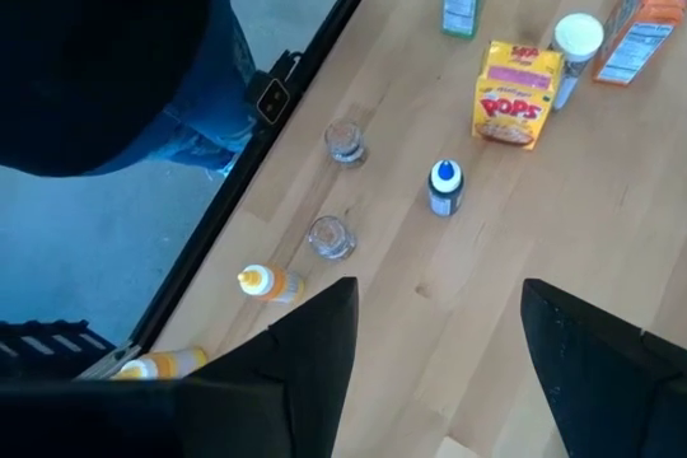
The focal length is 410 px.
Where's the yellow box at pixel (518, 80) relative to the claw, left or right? right
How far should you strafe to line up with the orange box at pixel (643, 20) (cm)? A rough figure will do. 21 cm to the right
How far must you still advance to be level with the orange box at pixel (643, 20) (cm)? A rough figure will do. 33 cm
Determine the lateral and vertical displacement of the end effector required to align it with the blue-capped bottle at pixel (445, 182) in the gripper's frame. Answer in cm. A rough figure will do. 3 cm to the right; 4 cm down
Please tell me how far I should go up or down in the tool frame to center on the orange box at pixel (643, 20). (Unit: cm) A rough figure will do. 10 cm up
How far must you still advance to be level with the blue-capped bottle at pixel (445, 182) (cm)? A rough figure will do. 27 cm
